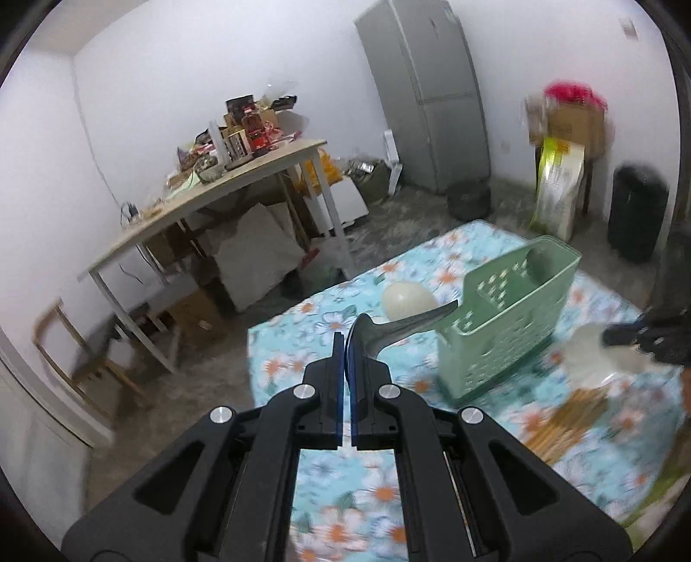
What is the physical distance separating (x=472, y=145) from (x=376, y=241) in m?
1.182

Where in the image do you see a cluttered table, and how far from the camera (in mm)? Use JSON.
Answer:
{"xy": [207, 194], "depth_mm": 811}

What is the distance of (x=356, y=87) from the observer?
185.2 centimetres

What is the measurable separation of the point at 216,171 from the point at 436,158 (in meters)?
1.509

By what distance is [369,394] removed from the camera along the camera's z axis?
0.272 feet

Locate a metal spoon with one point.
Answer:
(406, 326)

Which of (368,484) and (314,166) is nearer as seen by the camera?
(368,484)

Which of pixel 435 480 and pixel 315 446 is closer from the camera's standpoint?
pixel 435 480

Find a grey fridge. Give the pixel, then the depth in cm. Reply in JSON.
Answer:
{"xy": [432, 90], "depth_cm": 146.9}

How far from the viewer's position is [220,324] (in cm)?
126.0

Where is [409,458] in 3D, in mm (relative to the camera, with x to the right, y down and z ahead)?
(15, 44, 52)

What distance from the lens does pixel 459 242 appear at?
50.1 centimetres

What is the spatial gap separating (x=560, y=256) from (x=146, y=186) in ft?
8.318

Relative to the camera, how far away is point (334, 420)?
0.071 meters

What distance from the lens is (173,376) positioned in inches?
44.45

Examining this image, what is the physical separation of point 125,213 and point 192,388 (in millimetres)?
1114

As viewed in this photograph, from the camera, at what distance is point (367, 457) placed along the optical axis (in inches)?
9.37

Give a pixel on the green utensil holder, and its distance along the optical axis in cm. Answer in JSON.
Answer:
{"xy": [510, 315], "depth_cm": 19.6}

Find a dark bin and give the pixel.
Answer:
(637, 212)

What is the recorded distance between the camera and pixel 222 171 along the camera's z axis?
101.4 centimetres

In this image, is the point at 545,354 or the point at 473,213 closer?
the point at 545,354

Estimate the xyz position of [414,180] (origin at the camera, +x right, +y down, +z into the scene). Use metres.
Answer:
(0.575, -0.808, 2.128)
